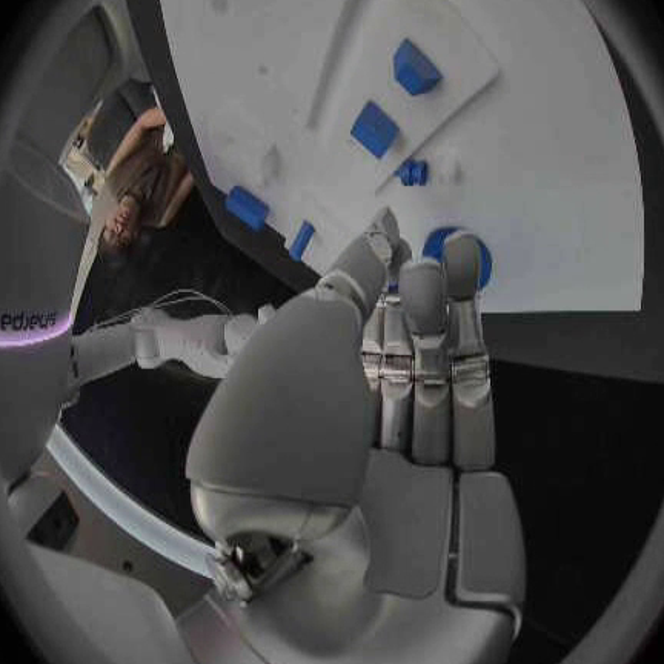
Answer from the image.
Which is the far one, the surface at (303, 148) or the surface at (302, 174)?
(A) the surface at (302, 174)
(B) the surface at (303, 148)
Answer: A
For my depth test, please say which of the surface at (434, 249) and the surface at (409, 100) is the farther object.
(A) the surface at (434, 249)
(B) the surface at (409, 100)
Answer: A
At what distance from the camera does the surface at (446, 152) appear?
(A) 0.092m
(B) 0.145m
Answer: A
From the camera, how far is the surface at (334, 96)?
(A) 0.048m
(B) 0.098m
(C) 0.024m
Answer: B
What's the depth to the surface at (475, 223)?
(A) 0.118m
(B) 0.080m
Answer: A
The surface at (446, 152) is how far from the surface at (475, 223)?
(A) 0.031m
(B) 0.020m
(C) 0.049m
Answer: C
